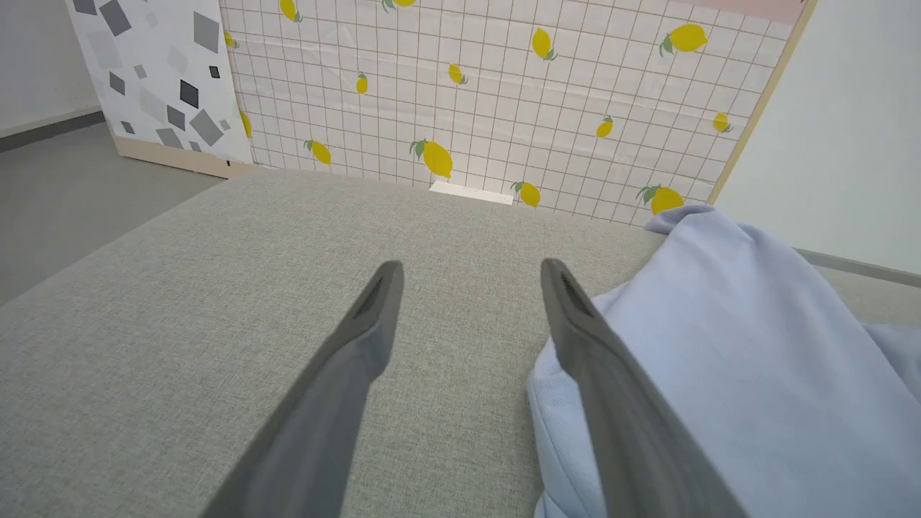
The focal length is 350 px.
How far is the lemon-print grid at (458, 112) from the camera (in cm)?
86.7
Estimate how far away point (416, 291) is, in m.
0.264
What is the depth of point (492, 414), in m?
0.192
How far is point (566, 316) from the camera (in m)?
0.083
